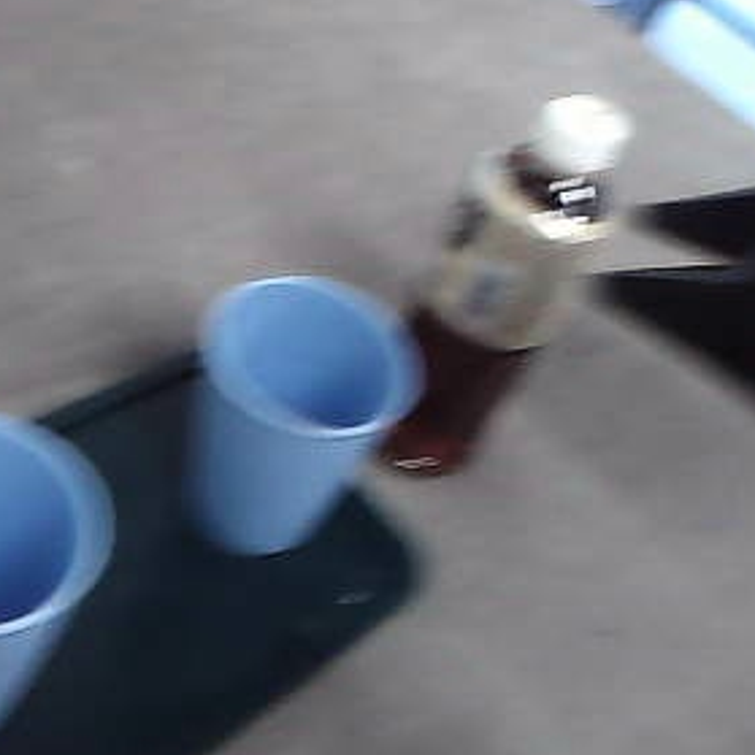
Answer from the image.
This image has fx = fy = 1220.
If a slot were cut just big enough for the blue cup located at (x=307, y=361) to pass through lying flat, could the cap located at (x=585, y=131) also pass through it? Yes
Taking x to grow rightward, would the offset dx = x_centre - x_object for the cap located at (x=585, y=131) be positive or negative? Negative
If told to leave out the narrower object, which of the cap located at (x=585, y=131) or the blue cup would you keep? The blue cup
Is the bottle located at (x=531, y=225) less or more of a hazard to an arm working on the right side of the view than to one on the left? More
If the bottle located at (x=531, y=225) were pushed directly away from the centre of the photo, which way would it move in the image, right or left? Right
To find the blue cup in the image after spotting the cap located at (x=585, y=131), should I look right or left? Left
